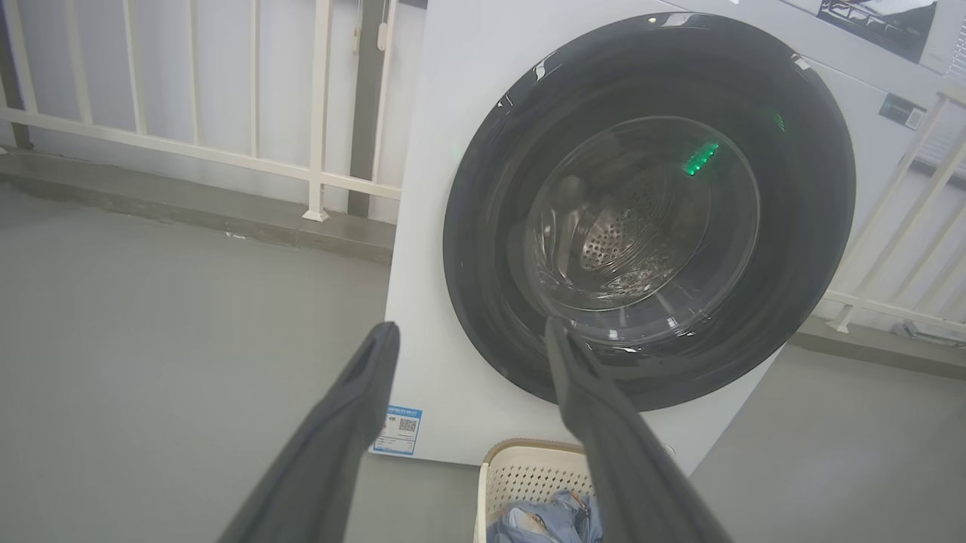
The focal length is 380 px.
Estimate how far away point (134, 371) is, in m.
0.664
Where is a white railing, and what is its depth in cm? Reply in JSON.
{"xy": [313, 174], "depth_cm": 117.2}
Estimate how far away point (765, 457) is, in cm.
81.2
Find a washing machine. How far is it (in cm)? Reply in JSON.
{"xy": [659, 142], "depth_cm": 42.6}
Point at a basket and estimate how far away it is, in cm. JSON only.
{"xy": [531, 468], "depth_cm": 57.4}
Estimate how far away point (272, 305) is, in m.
0.917
